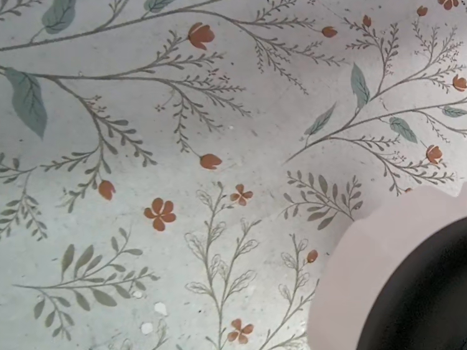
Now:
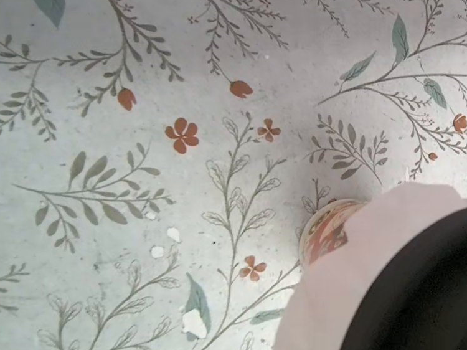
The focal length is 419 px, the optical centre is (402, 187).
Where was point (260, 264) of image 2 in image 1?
[247, 326]
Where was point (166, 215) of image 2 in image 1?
[152, 292]
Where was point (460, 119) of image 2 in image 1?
[433, 150]
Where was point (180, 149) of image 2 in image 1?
[159, 227]
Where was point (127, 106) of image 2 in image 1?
[108, 196]
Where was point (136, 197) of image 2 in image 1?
[123, 279]
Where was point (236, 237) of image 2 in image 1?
[221, 303]
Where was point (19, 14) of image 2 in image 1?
[10, 132]
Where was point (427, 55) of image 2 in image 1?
[389, 95]
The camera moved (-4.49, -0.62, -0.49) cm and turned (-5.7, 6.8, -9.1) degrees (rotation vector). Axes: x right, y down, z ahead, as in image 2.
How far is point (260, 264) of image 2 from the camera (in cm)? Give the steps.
In image 1: (247, 326)
Lens distortion: small, but non-square pixels can throw off triangulation
Depth by eye ≈ 23.5 cm
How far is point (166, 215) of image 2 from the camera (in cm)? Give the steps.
In image 1: (152, 292)
Lens distortion: small, but non-square pixels can throw off triangulation
Depth by eye ≈ 21.9 cm
